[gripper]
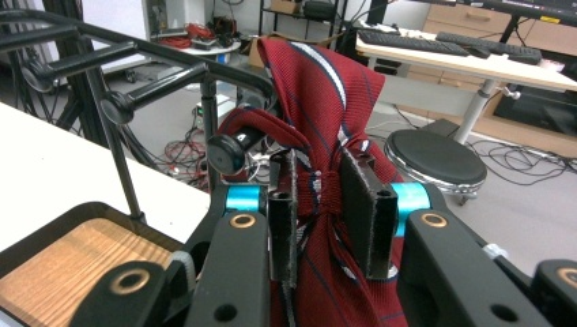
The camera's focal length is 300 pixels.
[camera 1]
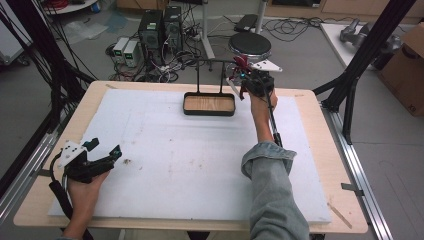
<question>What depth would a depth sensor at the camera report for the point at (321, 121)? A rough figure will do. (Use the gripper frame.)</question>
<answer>Depth: 11 cm.</answer>
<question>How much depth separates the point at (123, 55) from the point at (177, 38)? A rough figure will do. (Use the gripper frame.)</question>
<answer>Close to 230 cm.</answer>
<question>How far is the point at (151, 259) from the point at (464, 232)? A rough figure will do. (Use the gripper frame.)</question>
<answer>roughly 25 cm</answer>
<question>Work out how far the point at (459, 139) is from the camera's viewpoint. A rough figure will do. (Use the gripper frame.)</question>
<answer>It's roughly 162 cm from the lens.</answer>
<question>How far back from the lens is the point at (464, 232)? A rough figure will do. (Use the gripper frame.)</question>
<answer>Approximately 6 cm.</answer>
